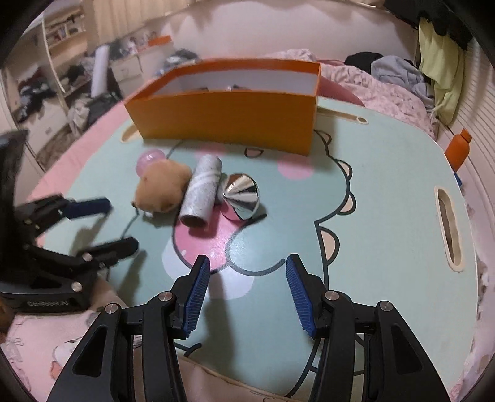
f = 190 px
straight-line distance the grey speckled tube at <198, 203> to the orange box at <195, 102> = 4.0 inches
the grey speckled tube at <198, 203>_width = 0.9 inches
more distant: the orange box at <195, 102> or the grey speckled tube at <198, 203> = The orange box
